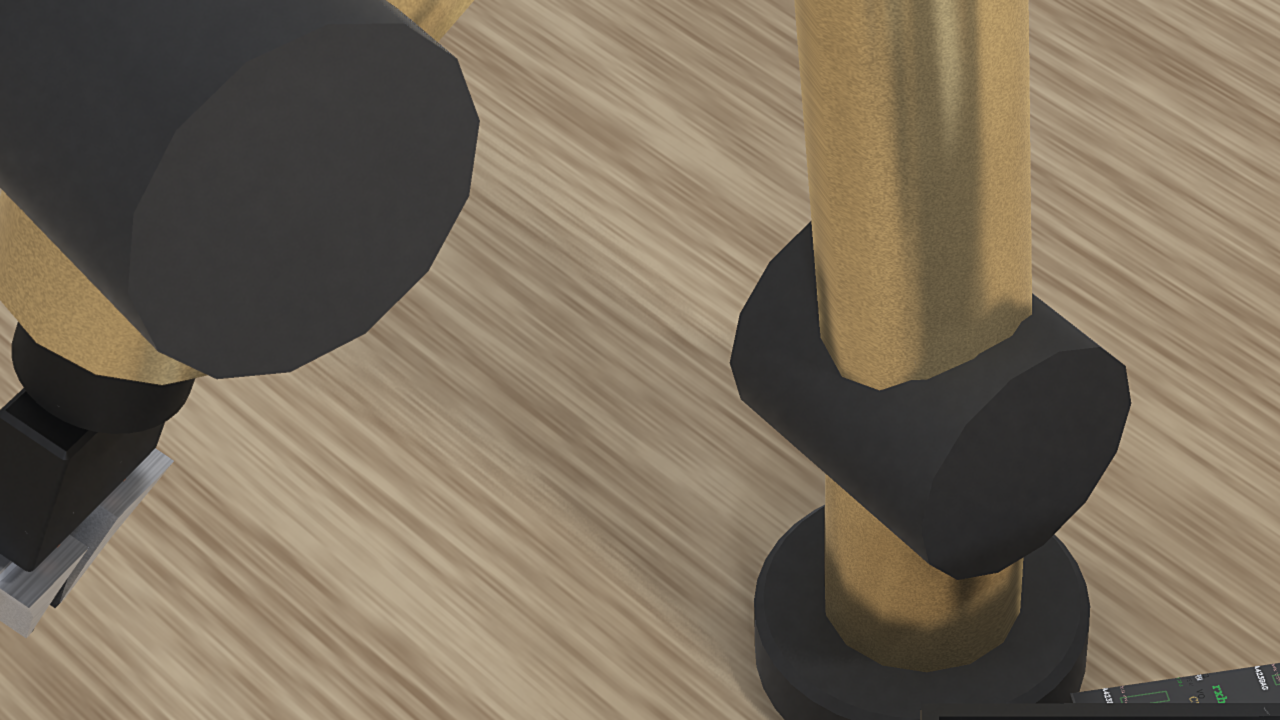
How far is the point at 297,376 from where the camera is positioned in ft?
4.931

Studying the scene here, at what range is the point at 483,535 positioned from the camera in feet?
4.681

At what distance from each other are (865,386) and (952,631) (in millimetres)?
136

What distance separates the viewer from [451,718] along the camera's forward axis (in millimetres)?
1353

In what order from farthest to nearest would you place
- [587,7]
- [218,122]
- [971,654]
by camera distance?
[587,7] > [971,654] > [218,122]

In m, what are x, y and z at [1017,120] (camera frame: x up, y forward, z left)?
(0.083, 1.136, -0.130)

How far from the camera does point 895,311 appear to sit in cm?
117.9

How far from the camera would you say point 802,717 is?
4.350 feet

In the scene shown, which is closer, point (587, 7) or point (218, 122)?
point (218, 122)

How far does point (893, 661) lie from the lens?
1316mm

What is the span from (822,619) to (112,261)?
1.918 ft

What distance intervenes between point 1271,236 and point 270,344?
805 millimetres

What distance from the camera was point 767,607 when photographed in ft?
4.409

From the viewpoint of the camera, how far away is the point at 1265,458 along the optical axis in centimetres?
144.3

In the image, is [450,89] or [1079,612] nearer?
[450,89]

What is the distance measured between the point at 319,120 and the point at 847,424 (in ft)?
1.470

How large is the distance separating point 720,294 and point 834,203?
37.7cm

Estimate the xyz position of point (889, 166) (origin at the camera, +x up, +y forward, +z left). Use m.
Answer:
(0.066, 1.127, -0.085)

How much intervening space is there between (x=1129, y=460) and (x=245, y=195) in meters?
0.712

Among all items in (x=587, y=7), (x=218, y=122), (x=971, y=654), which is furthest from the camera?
(x=587, y=7)

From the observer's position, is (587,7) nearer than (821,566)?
No

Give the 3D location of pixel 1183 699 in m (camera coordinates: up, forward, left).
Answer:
(-0.130, 1.259, -0.208)

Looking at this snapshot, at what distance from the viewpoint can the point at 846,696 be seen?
1308mm
